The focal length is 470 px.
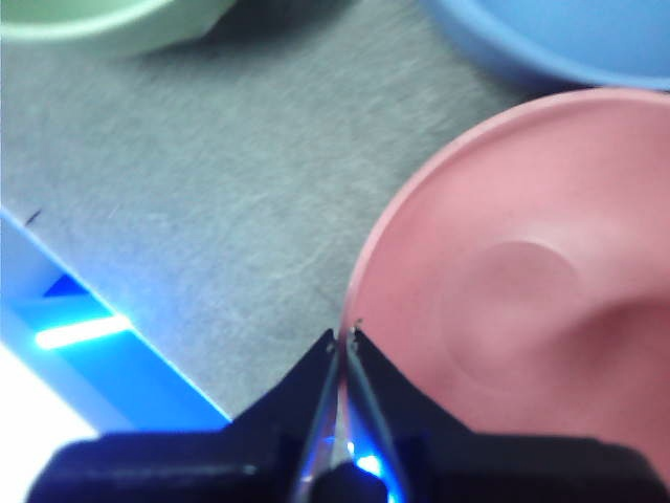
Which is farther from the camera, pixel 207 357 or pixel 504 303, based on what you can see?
pixel 207 357

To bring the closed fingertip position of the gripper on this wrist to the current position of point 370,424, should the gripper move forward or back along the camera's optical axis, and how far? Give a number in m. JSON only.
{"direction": "back", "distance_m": 0.041}

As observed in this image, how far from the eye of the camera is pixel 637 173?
0.480 ft

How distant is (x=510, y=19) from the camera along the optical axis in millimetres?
187

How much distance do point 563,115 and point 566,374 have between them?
9.3cm

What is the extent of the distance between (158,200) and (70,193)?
3.5 centimetres

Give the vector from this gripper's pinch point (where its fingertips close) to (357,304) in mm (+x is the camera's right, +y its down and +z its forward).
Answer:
(4, -10, 1)

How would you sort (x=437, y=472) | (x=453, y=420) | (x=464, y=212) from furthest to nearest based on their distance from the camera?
(x=464, y=212) > (x=453, y=420) > (x=437, y=472)

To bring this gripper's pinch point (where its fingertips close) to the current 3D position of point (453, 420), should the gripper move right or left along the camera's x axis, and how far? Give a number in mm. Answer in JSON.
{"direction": "right", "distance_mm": 20}

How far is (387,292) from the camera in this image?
0.152 m

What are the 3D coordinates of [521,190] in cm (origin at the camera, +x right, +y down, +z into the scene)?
(6.0, -2.0, 15.8)

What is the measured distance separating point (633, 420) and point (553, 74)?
11.4 centimetres

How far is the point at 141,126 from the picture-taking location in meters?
0.193

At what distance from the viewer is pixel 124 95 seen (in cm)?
19.3

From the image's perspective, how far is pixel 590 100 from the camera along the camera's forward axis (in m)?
0.120

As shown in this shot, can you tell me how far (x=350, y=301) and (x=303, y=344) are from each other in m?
0.082

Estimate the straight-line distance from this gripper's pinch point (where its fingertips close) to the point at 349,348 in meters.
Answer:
0.018

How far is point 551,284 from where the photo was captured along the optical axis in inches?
6.80

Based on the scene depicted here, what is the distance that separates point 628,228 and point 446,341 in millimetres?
72

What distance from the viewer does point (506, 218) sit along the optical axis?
0.546 ft

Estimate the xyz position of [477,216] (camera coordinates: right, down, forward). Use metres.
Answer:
(0.046, -0.012, 0.163)

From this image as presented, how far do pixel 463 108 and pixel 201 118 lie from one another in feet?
0.353

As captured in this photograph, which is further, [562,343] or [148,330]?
[148,330]

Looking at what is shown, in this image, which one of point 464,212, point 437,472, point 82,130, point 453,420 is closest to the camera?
point 437,472

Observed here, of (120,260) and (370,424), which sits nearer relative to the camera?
(370,424)

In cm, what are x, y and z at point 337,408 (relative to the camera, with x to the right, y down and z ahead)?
(-0.2, 4.1, 12.4)

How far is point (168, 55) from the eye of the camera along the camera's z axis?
0.631ft
